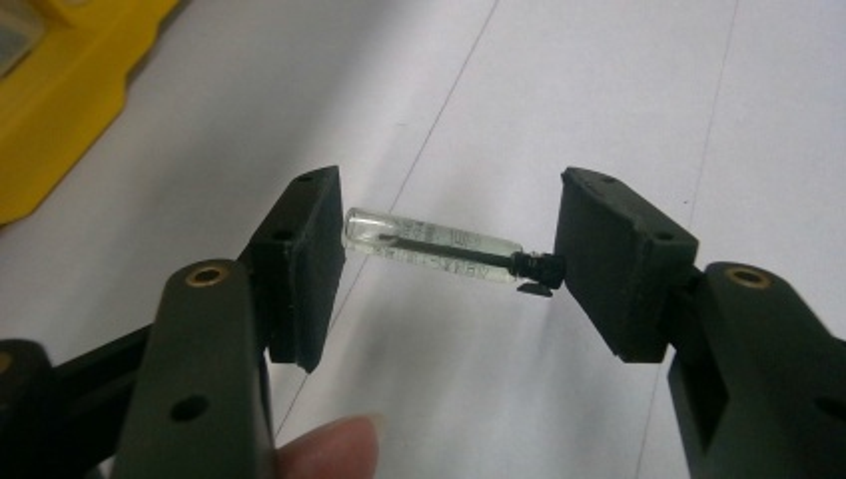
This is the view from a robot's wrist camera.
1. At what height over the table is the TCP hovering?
31 millimeters
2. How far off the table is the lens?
129 millimeters
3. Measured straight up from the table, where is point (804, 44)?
0 millimeters
